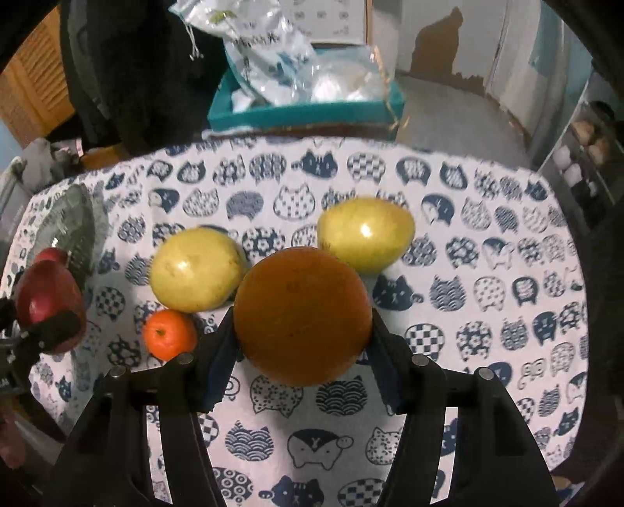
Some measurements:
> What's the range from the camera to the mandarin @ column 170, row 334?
6.0 inches.
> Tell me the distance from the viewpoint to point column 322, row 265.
3.8 inches.
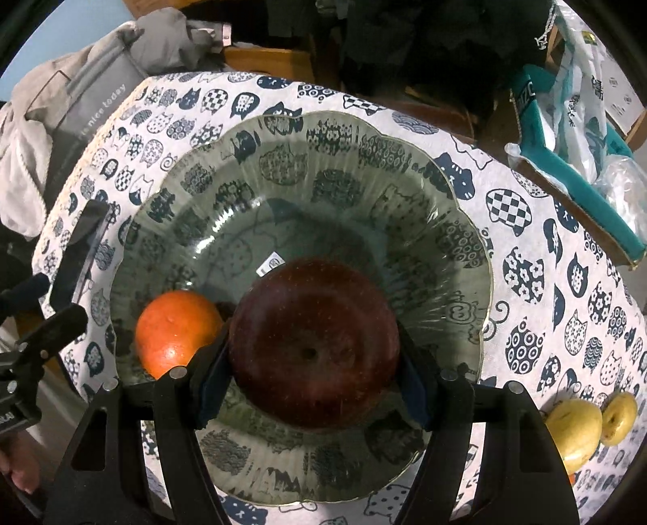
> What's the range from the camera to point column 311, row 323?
3.1 inches.
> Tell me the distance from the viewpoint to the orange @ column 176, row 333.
4.8 inches.
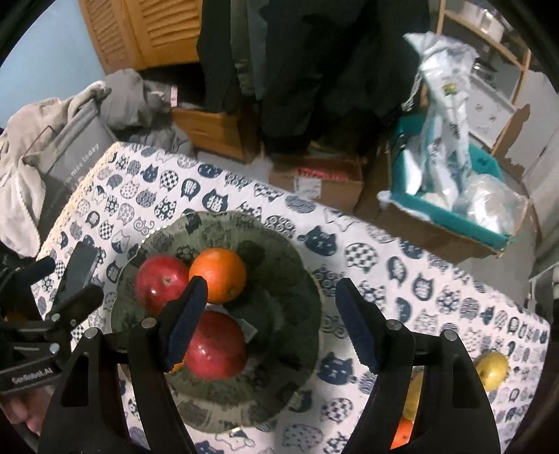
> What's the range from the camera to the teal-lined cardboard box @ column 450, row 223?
11.8 inches.
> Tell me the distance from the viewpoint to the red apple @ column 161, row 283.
7.9 inches.
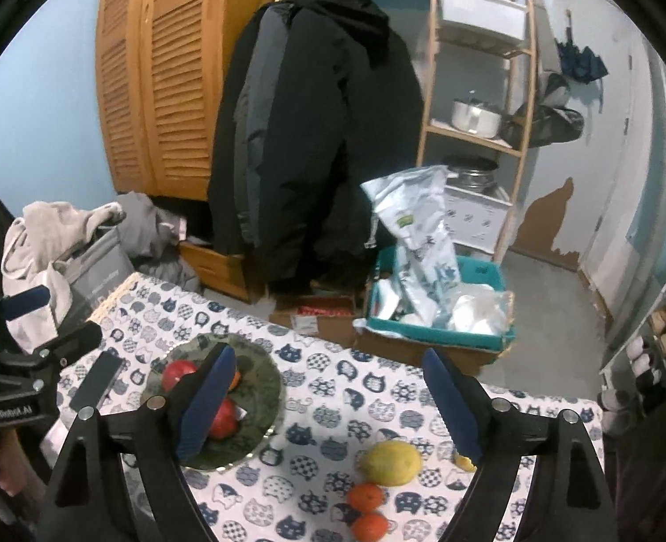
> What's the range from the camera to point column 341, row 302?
34.8 inches.
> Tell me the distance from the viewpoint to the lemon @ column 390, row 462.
10.6 inches.
